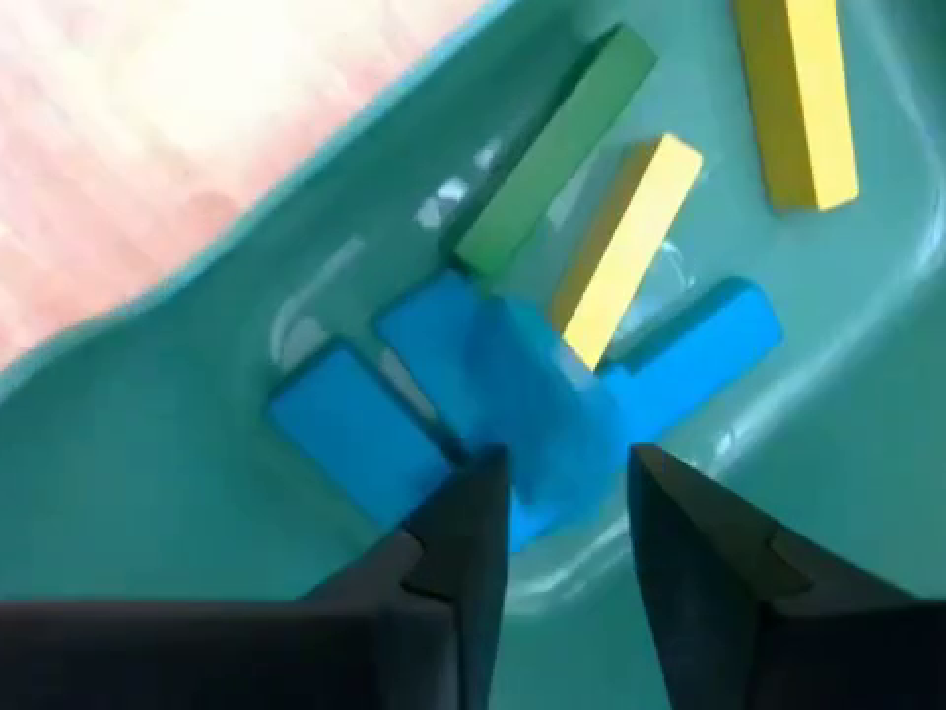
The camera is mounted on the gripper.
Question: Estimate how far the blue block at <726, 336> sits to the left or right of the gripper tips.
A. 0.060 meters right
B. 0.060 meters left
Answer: A. 0.060 meters right

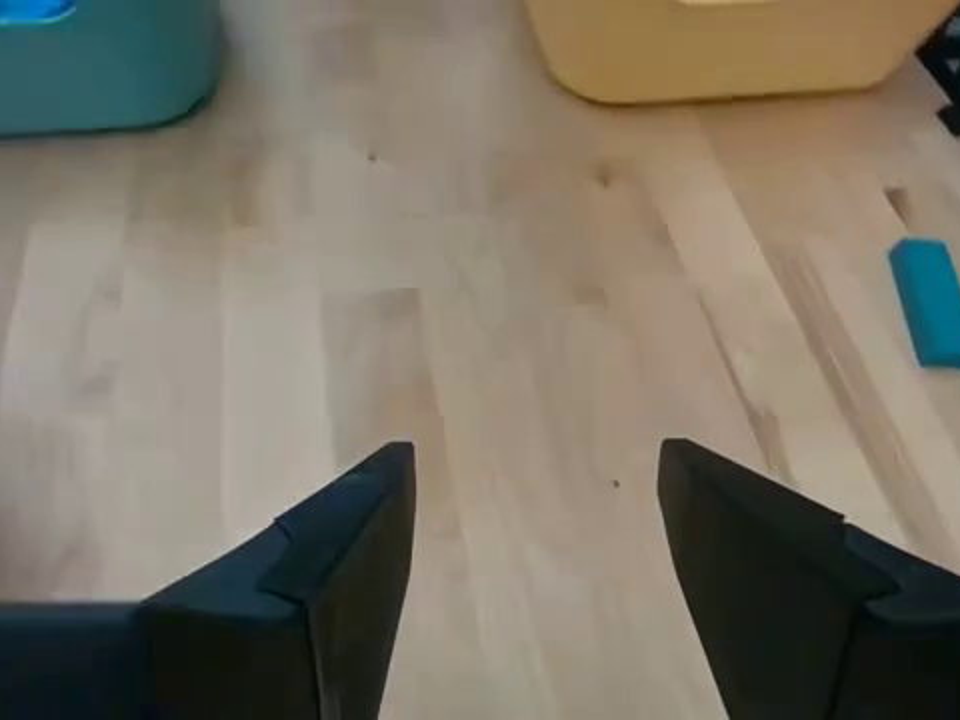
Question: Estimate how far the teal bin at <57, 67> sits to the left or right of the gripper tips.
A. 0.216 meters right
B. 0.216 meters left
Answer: B. 0.216 meters left

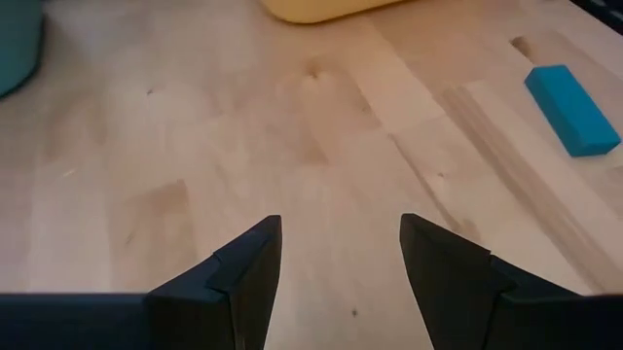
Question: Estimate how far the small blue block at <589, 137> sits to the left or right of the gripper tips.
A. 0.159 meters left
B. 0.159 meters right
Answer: B. 0.159 meters right

